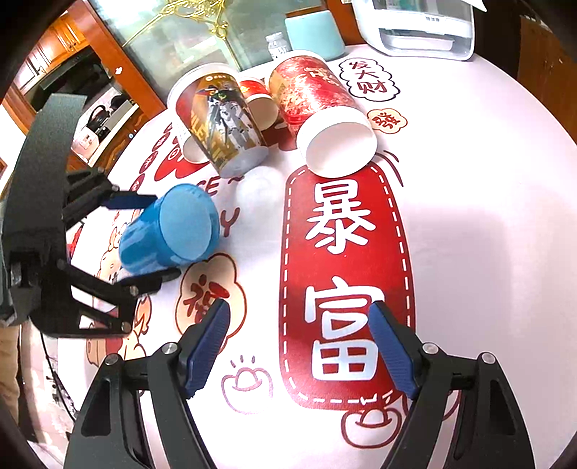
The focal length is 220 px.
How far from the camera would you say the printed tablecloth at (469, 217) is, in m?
Around 0.141 metres.
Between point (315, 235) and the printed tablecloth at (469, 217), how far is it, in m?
Around 0.132 metres.
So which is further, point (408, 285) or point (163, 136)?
Point (163, 136).
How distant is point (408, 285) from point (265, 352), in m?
Around 0.112 metres.
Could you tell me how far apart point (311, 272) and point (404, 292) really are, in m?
Around 0.069 metres.
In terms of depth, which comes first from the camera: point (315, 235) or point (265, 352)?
Point (265, 352).
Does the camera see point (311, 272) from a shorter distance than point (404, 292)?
No.
